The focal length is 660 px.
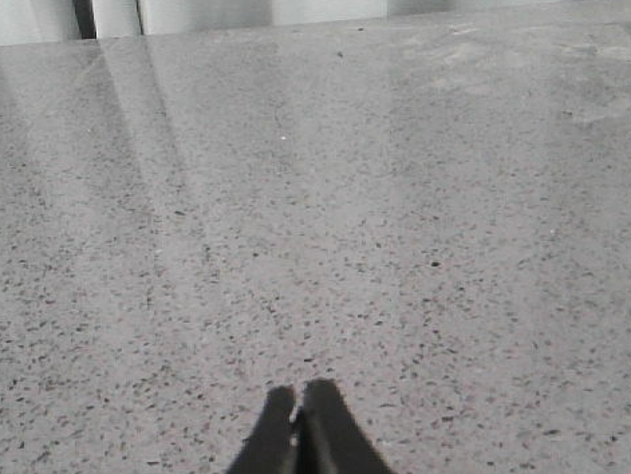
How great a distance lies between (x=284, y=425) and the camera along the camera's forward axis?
9.5 centimetres

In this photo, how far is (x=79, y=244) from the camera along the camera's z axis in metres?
0.296

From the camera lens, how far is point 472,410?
194 millimetres

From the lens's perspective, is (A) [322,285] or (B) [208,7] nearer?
(A) [322,285]

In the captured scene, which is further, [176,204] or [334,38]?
[334,38]

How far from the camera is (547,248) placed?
266mm

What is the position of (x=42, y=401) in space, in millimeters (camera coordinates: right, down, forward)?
(-88, 53, 210)

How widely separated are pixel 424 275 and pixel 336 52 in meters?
0.318

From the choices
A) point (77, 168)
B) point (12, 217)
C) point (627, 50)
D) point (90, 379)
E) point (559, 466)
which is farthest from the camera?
point (627, 50)

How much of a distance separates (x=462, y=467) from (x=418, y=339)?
5.4 cm

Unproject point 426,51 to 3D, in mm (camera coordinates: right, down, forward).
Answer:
(85, -142, 514)

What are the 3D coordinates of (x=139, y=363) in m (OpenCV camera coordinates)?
(-0.060, 0.043, 0.222)

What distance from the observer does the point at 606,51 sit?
477 millimetres

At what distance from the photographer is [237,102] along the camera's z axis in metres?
0.446

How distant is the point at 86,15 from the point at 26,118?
22.5cm

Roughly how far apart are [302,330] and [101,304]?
0.081m

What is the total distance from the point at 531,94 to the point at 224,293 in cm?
25.9

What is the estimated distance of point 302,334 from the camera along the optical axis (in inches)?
9.07

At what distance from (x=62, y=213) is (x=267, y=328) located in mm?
147

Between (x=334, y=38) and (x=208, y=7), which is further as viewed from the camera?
(x=208, y=7)

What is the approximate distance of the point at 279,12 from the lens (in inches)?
24.86

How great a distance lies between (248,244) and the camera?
0.937 feet

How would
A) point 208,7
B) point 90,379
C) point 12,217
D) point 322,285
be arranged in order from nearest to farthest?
point 90,379
point 322,285
point 12,217
point 208,7
